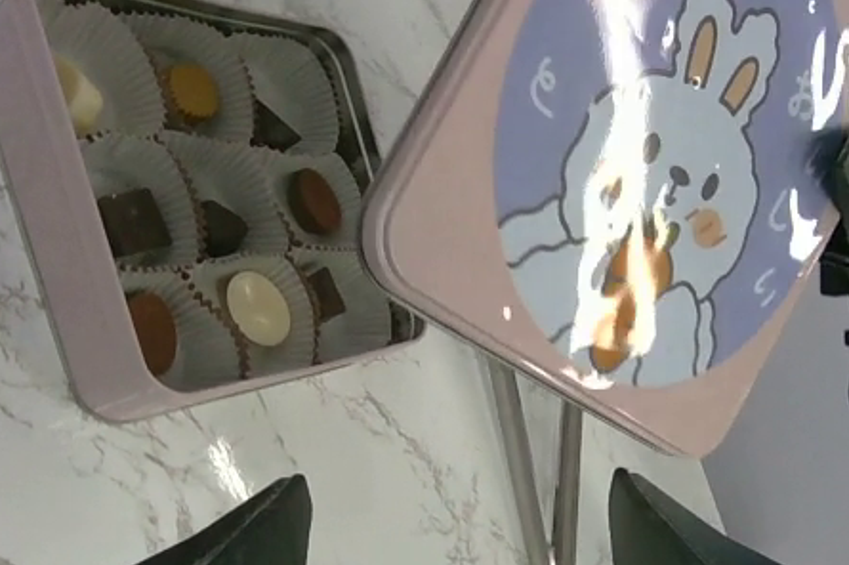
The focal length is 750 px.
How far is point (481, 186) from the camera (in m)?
0.21
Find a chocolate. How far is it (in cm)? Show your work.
Location: (136, 228)
Opposite edges: (124, 191), (143, 252)
Size in pixels = sqrt((143 - 124)**2 + (252 - 191)**2) = 64 px
True size ~ 2.7 cm
Distance = focal length * true size / size in pixels = 750 * 2.7 / 64 = 31.6 cm
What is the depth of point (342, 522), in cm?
42.4
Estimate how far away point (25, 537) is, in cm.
29.4
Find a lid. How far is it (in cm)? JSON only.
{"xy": [598, 199], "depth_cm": 23.3}
